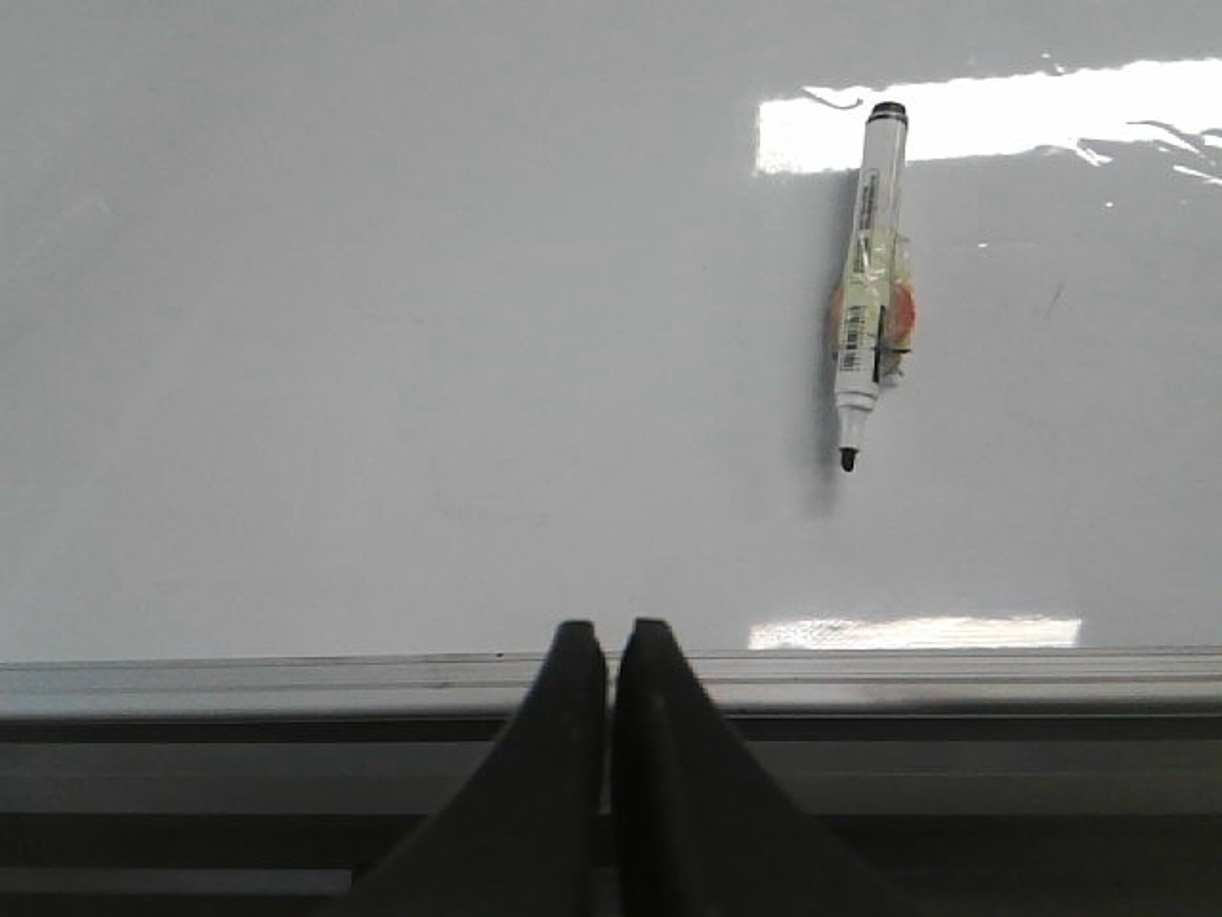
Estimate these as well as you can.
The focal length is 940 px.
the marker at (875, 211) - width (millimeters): 16
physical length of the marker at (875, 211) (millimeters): 138
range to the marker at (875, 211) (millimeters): 336
